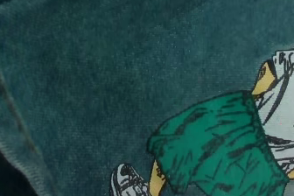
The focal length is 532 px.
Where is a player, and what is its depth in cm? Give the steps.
Position in the image: (261, 151)
Edge pixels: (197, 104), (281, 194)
Span in pixels = √((281 - 197)² + (194 - 104)²) = 123 px
True span ≈ 5.5 cm
Distance = focal length × true span / span in pixels = 532 × 5.5 / 123 = 23.8 cm
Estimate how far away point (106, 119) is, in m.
0.20
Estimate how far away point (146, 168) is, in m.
0.21
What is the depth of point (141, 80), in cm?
21.5
